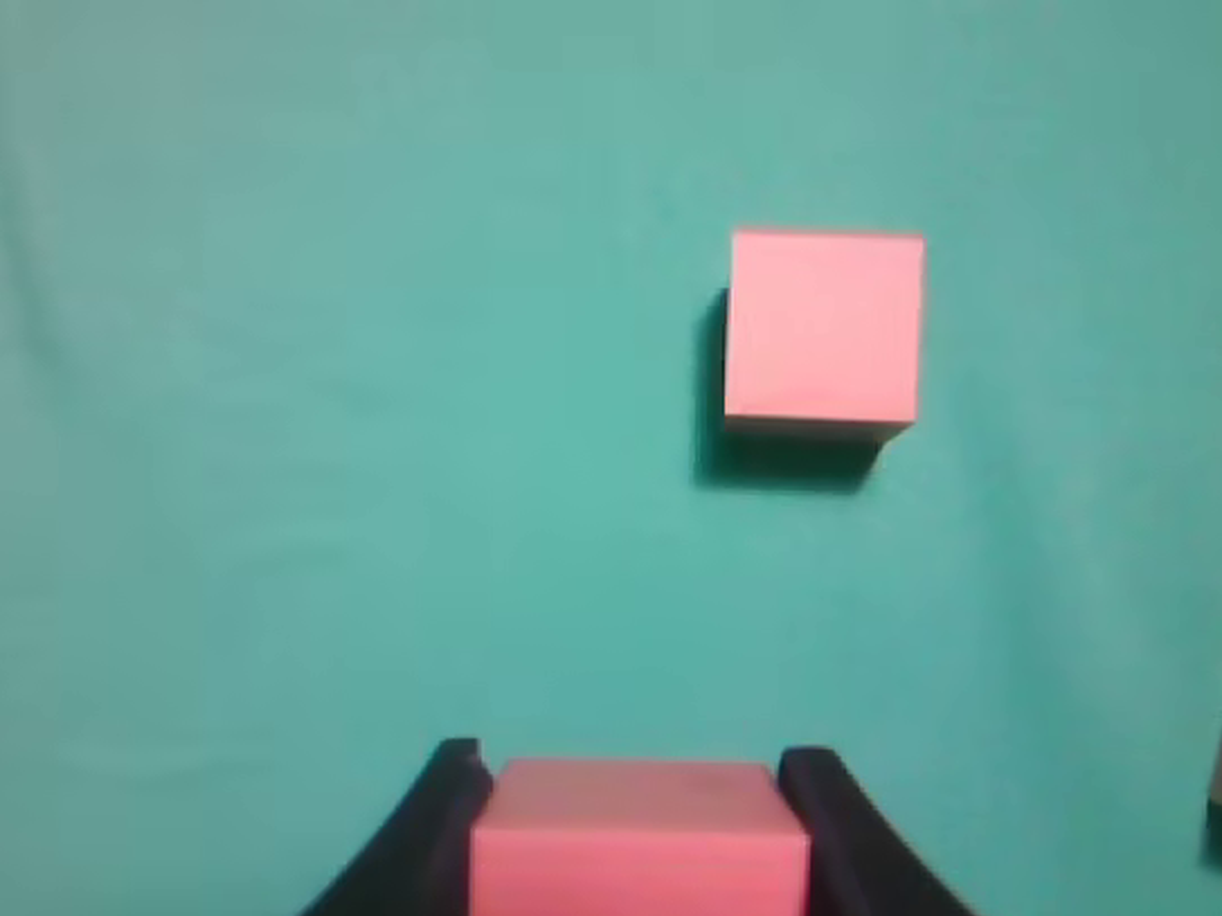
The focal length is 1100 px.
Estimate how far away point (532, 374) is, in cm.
20.3
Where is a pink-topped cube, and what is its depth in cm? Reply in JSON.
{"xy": [822, 347], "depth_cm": 16.9}
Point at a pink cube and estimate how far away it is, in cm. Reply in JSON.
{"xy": [638, 887], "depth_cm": 9.9}
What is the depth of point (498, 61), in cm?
20.6
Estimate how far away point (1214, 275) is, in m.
0.195
